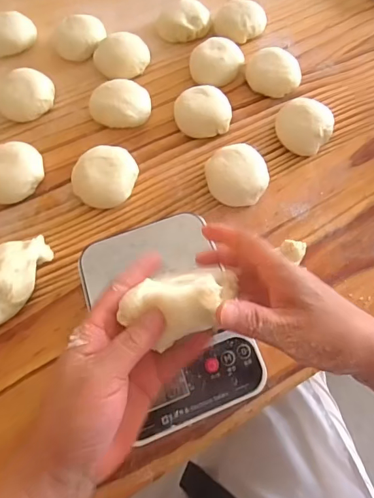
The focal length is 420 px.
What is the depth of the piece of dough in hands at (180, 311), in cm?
28.4
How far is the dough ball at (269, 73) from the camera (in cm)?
52.0
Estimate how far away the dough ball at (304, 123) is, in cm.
48.8
